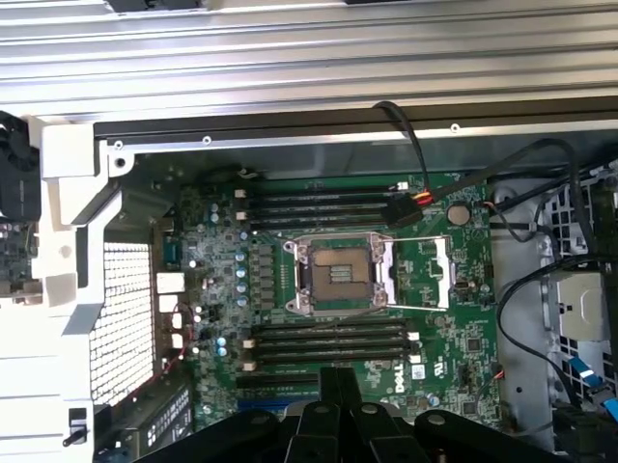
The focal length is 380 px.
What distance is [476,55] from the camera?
1.230ft

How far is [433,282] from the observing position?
0.359 metres

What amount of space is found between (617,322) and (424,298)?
0.145m

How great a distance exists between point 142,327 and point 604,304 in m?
0.373

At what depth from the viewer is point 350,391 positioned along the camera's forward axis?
12.6cm

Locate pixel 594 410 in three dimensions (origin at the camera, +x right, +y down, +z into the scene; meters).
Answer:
(0.236, 0.144, 0.311)

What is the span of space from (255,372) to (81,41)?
38.1 centimetres

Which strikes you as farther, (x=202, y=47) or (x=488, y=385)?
(x=202, y=47)

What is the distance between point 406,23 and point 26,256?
42.8 cm

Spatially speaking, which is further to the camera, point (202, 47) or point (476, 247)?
point (202, 47)

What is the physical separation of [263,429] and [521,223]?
359mm

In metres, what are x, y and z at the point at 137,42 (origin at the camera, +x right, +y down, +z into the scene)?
(-0.176, -0.200, 0.389)

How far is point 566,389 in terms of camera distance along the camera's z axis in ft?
1.113

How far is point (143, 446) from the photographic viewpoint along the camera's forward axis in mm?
253

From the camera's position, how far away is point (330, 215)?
1.185ft

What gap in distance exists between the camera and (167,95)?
15.16 inches

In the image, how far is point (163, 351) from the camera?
1.115ft

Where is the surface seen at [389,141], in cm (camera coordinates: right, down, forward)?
(4.7, -5.5, 22.0)

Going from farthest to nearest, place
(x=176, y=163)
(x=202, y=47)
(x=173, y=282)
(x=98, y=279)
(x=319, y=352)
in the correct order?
(x=202, y=47) → (x=319, y=352) → (x=173, y=282) → (x=176, y=163) → (x=98, y=279)

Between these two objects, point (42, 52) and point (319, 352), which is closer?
point (319, 352)

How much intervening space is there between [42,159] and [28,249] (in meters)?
0.177

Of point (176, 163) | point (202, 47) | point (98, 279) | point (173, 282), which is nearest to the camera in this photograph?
point (98, 279)

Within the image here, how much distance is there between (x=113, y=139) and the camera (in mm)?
214
